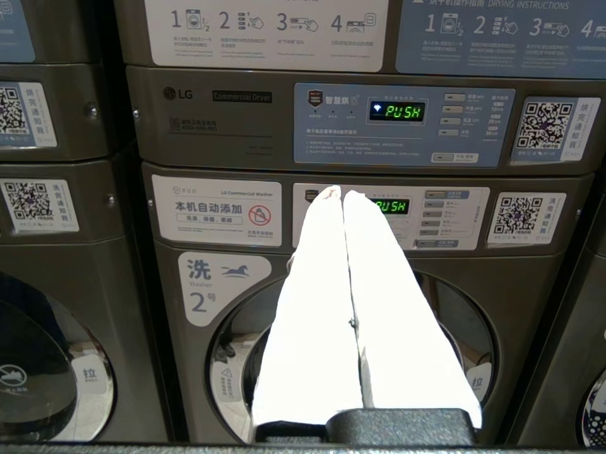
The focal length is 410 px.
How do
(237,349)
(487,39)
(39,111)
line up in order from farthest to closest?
(237,349) → (39,111) → (487,39)

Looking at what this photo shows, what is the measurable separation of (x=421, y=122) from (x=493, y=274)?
0.289 meters

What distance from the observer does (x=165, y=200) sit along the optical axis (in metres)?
0.617

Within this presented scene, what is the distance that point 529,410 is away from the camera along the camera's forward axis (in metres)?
0.839

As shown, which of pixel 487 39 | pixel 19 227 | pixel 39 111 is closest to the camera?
pixel 487 39

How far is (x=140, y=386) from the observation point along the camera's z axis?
827mm

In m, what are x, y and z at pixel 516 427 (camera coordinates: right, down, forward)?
(0.458, 0.430, 0.881)

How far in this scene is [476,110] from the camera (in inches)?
21.17

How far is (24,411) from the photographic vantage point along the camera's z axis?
0.847 m

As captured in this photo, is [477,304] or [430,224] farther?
[477,304]

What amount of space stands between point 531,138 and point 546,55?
0.105 m

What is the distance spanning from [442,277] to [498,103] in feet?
0.898

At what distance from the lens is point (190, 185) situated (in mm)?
599

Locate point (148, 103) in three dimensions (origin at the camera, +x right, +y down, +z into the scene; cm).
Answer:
(-20.4, -16.4, 55.1)

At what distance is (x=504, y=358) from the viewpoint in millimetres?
761

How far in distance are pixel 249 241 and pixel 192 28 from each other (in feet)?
0.977

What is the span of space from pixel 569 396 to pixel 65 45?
39.90 inches

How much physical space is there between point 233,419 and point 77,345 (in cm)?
32.7

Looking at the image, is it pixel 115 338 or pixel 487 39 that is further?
pixel 115 338

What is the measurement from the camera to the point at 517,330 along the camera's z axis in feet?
2.388

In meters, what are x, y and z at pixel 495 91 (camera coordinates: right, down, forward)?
(0.244, -0.172, 0.528)

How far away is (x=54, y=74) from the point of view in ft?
1.781
